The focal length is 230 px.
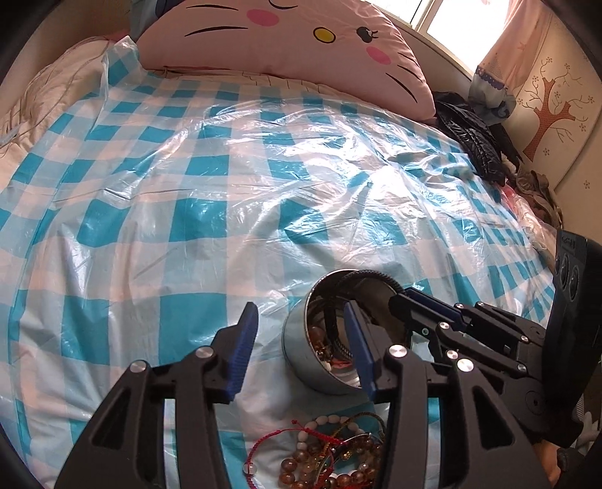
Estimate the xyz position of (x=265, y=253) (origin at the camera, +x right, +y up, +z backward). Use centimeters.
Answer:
(-3.3, -0.1, -21.1)

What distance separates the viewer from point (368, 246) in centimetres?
26.2

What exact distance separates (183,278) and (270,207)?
0.12m

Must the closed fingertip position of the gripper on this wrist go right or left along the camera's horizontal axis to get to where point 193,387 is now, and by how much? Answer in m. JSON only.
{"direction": "left", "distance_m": 0.034}

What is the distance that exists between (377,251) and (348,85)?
0.63 metres

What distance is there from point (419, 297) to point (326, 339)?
8.1 cm

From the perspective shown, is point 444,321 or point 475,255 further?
point 475,255

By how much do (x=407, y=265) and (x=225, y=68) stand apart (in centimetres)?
71.9

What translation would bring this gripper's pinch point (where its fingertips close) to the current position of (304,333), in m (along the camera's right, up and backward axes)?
(0.002, -0.019, -0.014)

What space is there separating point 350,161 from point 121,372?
0.42 metres

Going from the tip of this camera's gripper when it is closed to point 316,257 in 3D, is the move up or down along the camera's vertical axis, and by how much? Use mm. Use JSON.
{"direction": "up", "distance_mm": 30}

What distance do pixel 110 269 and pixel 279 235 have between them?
0.17 meters

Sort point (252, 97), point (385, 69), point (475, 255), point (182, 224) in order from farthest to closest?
1. point (385, 69)
2. point (252, 97)
3. point (475, 255)
4. point (182, 224)

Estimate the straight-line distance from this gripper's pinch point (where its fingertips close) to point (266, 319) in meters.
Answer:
0.06

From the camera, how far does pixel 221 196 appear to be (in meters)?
0.23

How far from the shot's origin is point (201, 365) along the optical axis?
2.68 inches

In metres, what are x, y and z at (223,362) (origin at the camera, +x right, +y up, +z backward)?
(-0.029, -0.040, -0.074)

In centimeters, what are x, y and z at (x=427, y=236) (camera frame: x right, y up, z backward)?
(17.2, 2.1, -28.5)

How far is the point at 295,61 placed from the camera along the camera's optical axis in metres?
0.53

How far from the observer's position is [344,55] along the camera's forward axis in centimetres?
51.4

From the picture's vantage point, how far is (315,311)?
0.609ft

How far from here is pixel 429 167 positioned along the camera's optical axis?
0.49 meters

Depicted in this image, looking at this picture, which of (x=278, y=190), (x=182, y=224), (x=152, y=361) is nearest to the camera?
(x=152, y=361)

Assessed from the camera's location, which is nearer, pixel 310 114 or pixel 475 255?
pixel 475 255

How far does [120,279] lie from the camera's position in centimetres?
15.2

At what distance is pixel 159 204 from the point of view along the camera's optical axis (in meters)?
0.20
